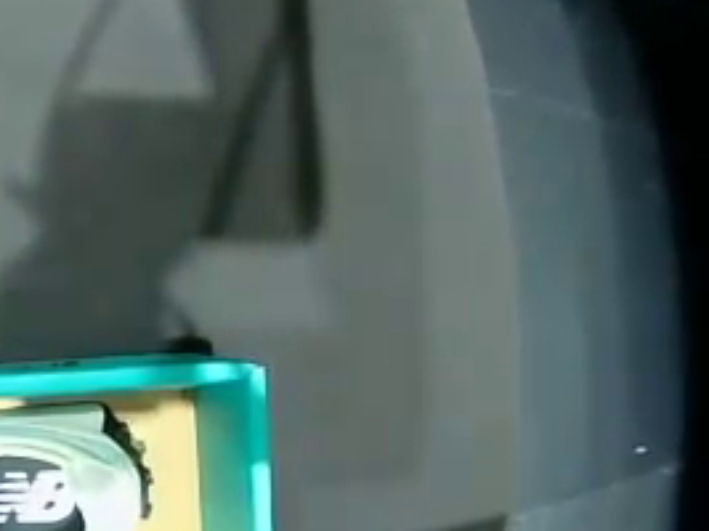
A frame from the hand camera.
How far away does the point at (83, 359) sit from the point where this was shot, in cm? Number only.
32.3
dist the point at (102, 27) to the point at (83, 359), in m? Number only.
0.246
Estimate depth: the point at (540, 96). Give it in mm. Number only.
1635
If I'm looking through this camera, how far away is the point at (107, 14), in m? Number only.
0.366
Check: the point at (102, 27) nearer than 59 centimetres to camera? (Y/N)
Y
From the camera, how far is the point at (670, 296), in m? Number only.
1.836
